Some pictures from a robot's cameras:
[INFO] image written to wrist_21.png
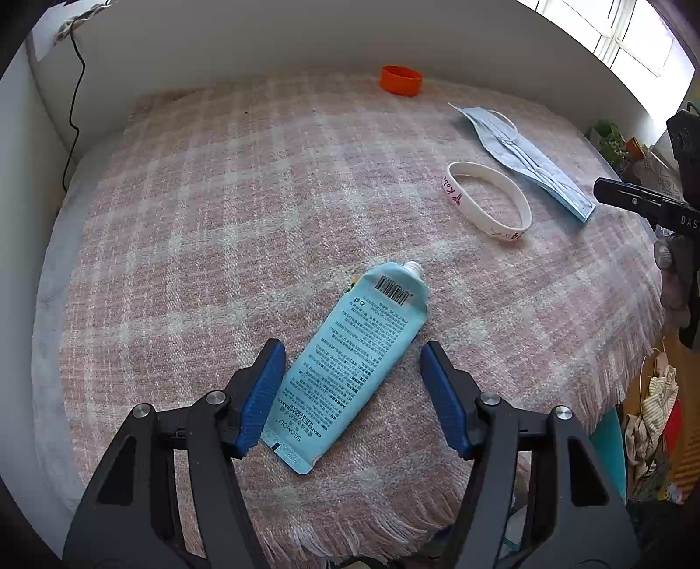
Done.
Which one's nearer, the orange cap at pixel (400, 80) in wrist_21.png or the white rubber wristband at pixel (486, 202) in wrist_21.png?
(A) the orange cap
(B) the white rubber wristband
B
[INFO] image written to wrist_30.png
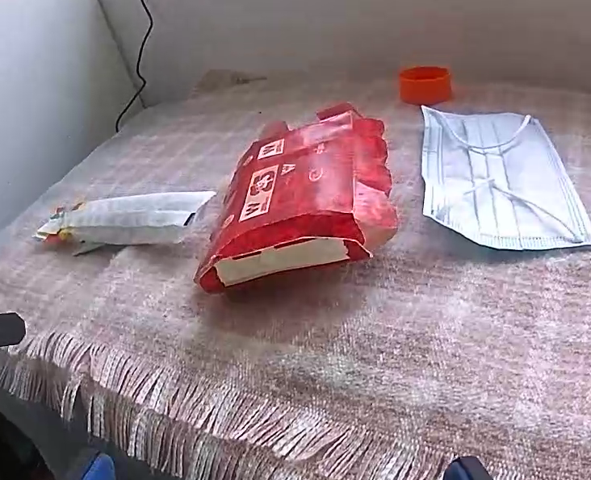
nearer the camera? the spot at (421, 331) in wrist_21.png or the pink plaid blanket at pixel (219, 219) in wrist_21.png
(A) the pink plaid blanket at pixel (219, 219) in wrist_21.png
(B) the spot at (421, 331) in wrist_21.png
B
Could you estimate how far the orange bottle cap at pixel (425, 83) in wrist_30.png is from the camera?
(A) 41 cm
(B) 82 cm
A
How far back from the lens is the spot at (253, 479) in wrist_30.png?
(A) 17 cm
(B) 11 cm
A
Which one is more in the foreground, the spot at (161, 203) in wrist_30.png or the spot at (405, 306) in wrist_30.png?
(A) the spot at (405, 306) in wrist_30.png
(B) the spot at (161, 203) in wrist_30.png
A
